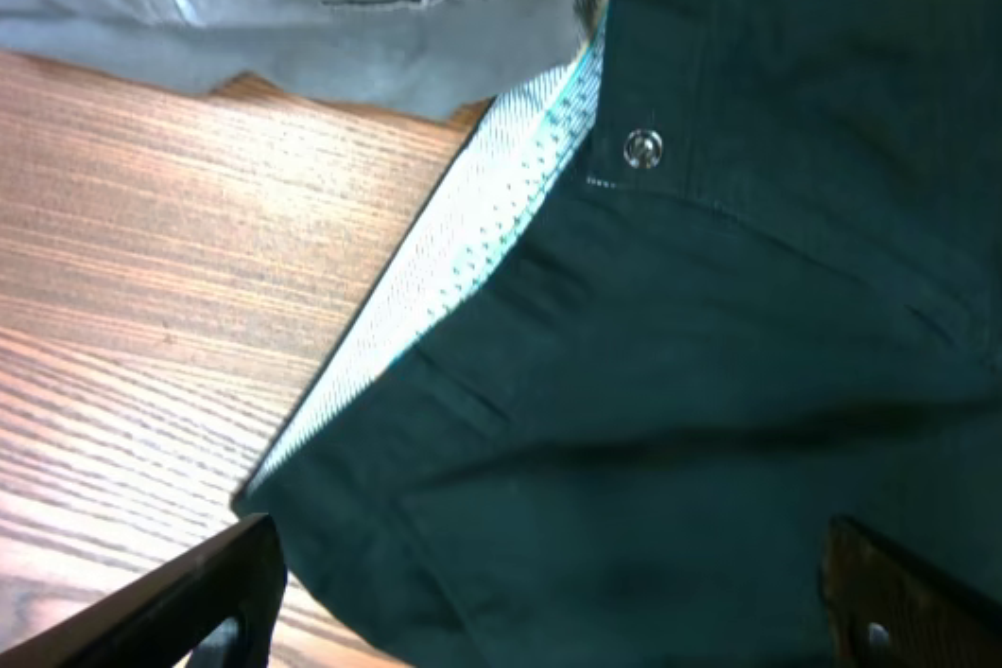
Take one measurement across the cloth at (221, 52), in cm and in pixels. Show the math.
Physical size ≈ 19.3 cm
Opposite edges: (21, 52), (575, 52)
Size in the image = 575 - 21 = 554 px
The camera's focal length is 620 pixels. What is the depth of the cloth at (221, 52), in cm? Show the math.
Depth = focal length × physical size / size in the image = 620 × 19.3 / 554 = 21.6 cm
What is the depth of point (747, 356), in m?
0.26
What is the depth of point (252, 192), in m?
0.24
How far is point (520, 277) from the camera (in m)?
0.25
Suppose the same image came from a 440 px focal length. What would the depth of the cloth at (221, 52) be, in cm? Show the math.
Depth = focal length × physical size / size in the image = 440 × 19.3 / 554 = 15.3 cm
